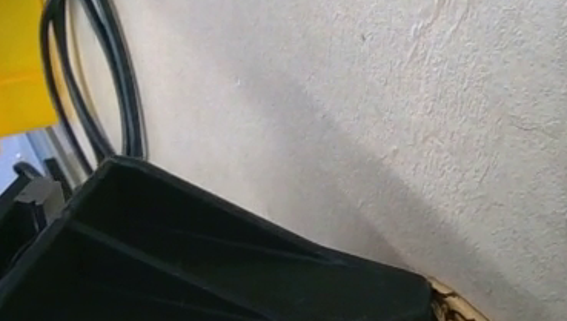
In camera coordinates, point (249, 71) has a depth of 0.222 meters.
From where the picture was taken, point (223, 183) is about 0.269 meters away.
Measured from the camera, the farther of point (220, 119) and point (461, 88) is point (220, 119).
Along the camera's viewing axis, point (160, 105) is 0.318 meters out.
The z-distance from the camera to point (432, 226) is 0.152 meters.
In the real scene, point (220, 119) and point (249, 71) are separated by 0.039 meters, point to point.
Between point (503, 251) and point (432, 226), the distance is 0.023 meters.
